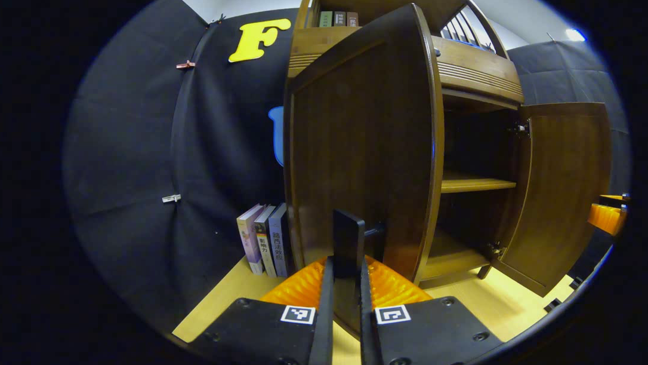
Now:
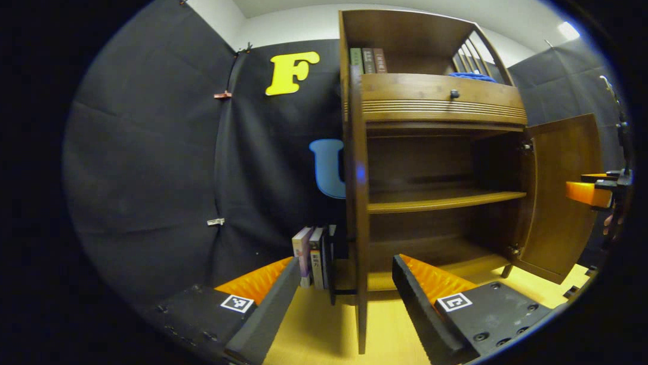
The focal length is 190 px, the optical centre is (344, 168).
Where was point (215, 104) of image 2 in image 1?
[177, 74]
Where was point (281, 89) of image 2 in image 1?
[245, 55]
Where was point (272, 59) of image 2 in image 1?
[241, 27]
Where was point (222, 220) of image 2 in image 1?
[177, 197]
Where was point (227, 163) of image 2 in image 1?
[184, 136]
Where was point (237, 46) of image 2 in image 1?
[211, 18]
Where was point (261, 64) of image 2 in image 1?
[230, 32]
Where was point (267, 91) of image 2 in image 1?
[230, 58]
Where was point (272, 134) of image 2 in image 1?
[231, 103]
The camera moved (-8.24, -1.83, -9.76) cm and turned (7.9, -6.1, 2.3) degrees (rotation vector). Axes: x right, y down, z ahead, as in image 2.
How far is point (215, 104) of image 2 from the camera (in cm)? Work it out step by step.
Match in image 1: (177, 74)
Lens distortion: too large to triangulate
Depth by eye ≈ 76.6 cm
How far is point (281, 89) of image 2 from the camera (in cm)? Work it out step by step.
Match in image 1: (245, 55)
Lens distortion: too large to triangulate
Depth by eye ≈ 89.1 cm
